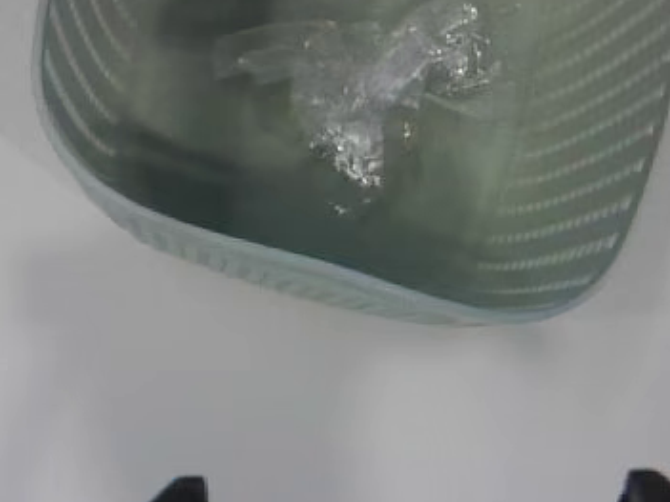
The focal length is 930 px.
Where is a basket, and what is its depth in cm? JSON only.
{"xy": [569, 247], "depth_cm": 26.6}
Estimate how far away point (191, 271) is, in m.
0.30
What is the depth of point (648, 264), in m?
0.34
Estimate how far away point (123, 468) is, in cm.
28.2
